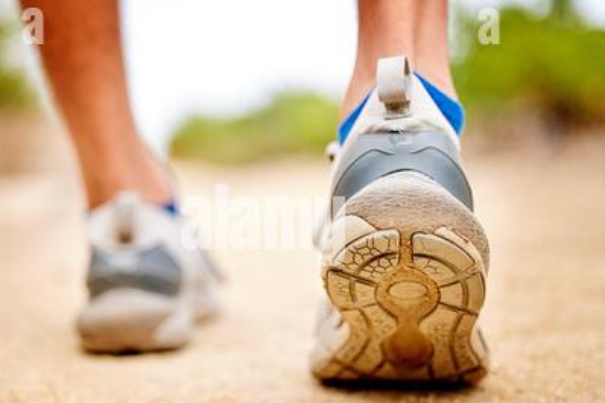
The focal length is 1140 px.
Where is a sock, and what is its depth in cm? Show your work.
Location: (433, 93)
Edge pixels: (339, 125), (459, 104)
Span in pixels = √((459 - 339)² + (125 - 104)²) = 122 px
True span ≈ 7.0 cm
Distance from the camera = focal length · true span / span in pixels = 1140 · 7.0 / 122 = 65.4 cm
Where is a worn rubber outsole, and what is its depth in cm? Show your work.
Location: (402, 306)
Edge pixels: (319, 321), (484, 291)
Span in pixels = √((484 - 319)² + (321 - 291)²) = 168 px
True span ≈ 8.9 cm
Distance from the camera = focal length · true span / span in pixels = 1140 · 8.9 / 168 = 60.4 cm
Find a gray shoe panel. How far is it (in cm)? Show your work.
Location: (400, 158)
Edge pixels: (339, 166), (458, 161)
Span in pixels = √((458 - 339)² + (166 - 161)²) = 119 px
True span ≈ 6.4 cm
Distance from the camera = focal length · true span / span in pixels = 1140 · 6.4 / 119 = 61.3 cm
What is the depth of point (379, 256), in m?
0.58
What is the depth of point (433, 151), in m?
0.62
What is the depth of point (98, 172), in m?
0.83
